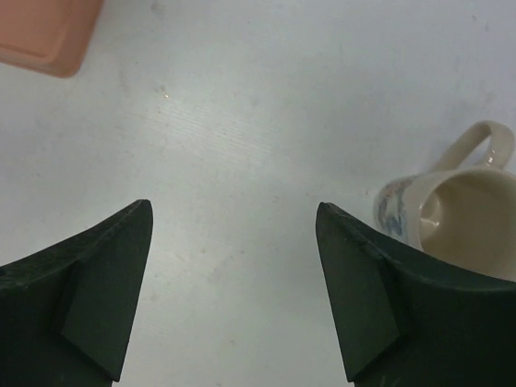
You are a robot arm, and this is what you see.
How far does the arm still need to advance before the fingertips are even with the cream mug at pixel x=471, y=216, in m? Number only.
0.097

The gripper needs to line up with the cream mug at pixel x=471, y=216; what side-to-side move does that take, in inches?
8.5 right

